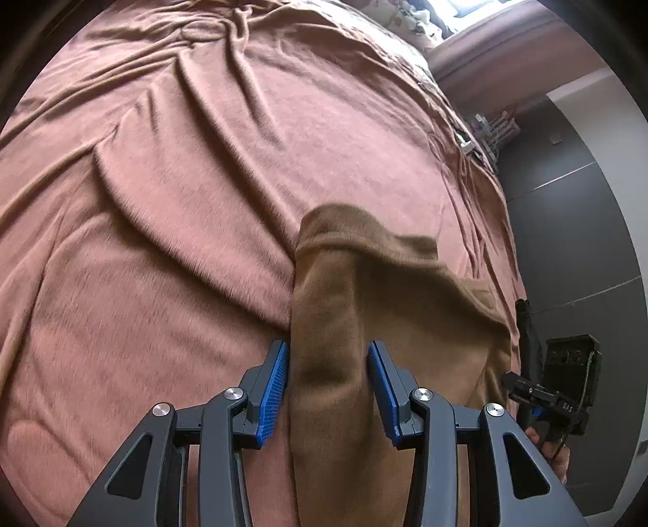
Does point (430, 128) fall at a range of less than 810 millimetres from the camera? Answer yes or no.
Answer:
Yes
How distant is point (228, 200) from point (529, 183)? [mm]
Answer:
1640 millimetres
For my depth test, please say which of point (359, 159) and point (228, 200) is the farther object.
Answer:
Point (359, 159)
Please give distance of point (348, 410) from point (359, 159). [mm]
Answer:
199 millimetres
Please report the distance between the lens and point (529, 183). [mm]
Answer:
1023 millimetres
